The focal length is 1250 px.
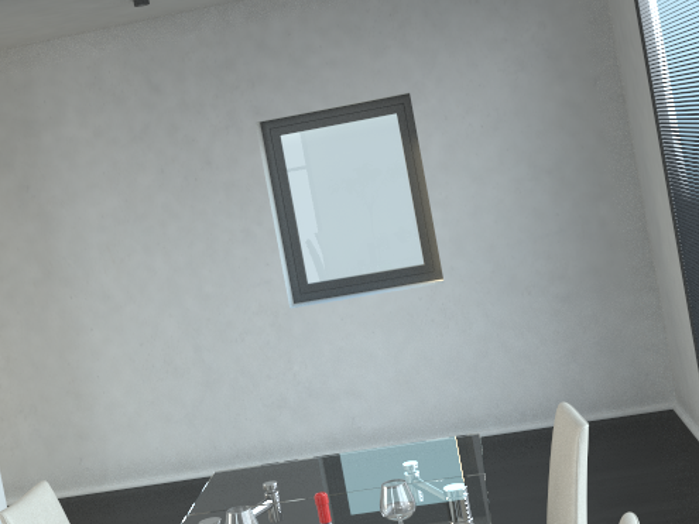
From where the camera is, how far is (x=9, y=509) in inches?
138

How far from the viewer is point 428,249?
7399 millimetres

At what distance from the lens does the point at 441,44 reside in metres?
7.06

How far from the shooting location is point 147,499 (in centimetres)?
713

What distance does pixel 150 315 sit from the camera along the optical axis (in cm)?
736

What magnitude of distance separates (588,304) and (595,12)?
1625mm

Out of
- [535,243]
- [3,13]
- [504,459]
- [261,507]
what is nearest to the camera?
[261,507]

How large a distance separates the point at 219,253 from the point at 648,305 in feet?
8.00

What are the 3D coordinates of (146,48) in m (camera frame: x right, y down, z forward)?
(-1.18, -1.24, 7.18)

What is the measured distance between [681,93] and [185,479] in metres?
3.72

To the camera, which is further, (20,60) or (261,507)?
(20,60)

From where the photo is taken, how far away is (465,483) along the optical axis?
12.4ft

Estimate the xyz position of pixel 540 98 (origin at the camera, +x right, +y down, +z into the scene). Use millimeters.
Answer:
(1057, -916, 7062)

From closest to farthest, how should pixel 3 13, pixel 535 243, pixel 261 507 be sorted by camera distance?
pixel 261 507
pixel 3 13
pixel 535 243

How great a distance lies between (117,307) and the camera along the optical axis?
737 cm

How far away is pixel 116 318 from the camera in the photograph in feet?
24.2

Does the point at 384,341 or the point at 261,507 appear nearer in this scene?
the point at 261,507

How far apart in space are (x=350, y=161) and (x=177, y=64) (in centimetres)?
117

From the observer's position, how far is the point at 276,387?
7.35 meters

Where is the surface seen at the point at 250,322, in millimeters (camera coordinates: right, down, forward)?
(-580, 354, 7320)

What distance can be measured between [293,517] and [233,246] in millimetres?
3673

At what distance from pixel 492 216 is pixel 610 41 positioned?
1.16 m

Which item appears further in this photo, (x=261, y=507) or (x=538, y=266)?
(x=538, y=266)
